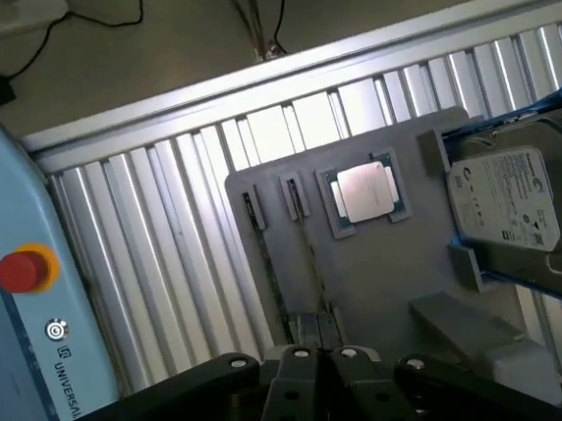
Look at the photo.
- Verify: the red stop button at (24, 270) has smaller depth from the camera than the ribbed table at (169, 224). Answer yes or no.
- Yes.
- Along the viewing direction, how far away is the surface at (81, 43)? In inches, please. Reply in plain English.
- 44.7 in or so.
- Which is the more faraway one, the hard drive at (507, 209) or the surface at (179, 200)? Reply in plain English.
- The more distant is the surface at (179, 200).
- What distance separates the ram at (311, 253) from the hard drive at (507, 209)? In inches, please. Reply in plain English.
- Just about 5.7 in.
- What is the depth value of the ram at (311, 253)? In inches, please. Reply in plain English.
- Roughly 12.5 in.
- The grey holder at (385, 283) — depth? In inches, please. Reply in plain English.
- Approximately 12.5 in.
- Which is closest to the camera between the surface at (281, 33) and the CPU at (366, 192)? Reply in plain English.
- The closer one is the CPU at (366, 192).
- What's the as-the-crow-flies distance from the CPU at (366, 192) to the red stop button at (24, 270)? In inches, please. Reply in plain English.
- It's about 10.0 in.
